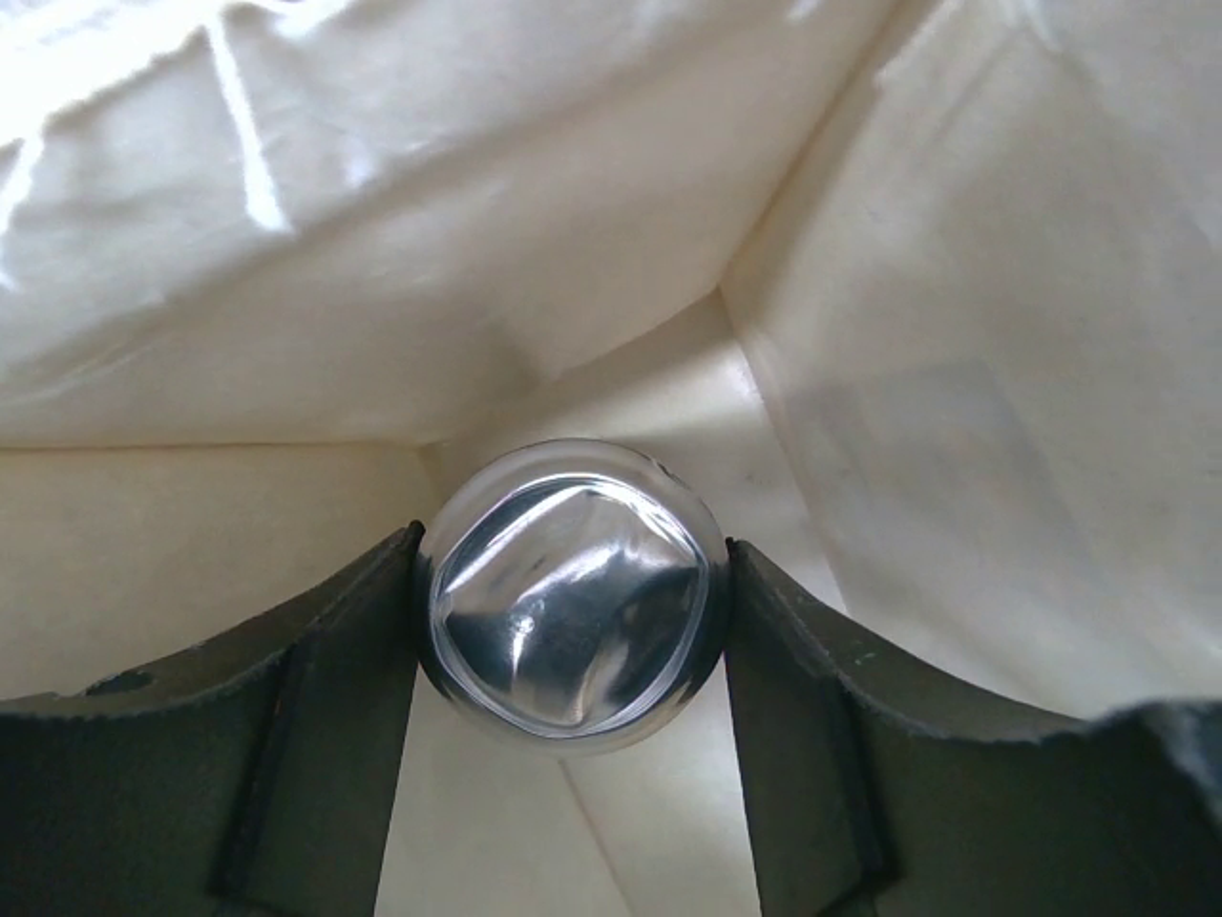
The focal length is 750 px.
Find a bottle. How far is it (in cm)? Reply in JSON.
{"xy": [569, 608], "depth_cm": 12.1}
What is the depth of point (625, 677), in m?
0.122
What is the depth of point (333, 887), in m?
0.093
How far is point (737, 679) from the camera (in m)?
0.121
